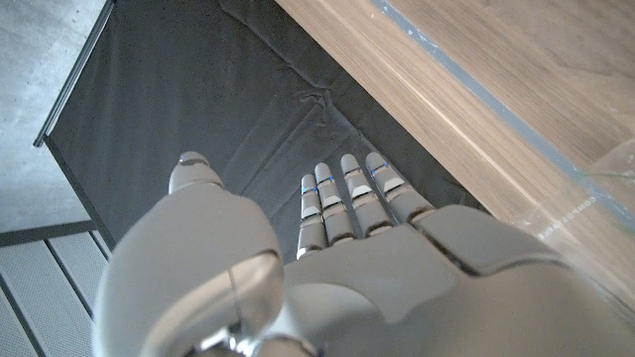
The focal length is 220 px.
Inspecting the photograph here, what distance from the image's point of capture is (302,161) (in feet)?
1.805

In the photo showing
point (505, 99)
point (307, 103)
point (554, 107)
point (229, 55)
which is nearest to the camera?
point (554, 107)

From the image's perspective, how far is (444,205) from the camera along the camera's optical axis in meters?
0.469

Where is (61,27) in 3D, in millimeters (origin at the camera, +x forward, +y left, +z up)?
(756, 860, 494)

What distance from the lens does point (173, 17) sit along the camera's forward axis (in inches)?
26.52

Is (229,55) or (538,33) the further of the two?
(229,55)

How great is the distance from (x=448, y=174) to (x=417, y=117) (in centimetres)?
16.0

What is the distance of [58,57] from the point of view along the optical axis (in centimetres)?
79.7

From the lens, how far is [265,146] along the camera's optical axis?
0.578m

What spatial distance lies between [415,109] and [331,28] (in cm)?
20.6

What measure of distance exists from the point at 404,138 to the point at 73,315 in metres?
1.719

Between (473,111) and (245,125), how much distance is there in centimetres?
50.4

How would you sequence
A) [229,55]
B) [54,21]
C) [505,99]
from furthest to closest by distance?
[54,21] → [229,55] → [505,99]

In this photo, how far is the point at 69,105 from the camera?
2.664 ft

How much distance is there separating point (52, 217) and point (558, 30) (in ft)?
6.461

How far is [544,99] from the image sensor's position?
7.10 inches

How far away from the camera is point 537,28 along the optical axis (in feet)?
0.481

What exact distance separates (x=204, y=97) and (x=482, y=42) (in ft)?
2.125

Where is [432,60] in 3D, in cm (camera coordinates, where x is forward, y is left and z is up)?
(25.6, -13.8, 13.1)

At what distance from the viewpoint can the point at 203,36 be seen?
2.095ft

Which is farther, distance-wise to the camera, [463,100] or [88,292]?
[88,292]

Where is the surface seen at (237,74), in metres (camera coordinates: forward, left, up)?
(0.605, 0.206, 0.276)
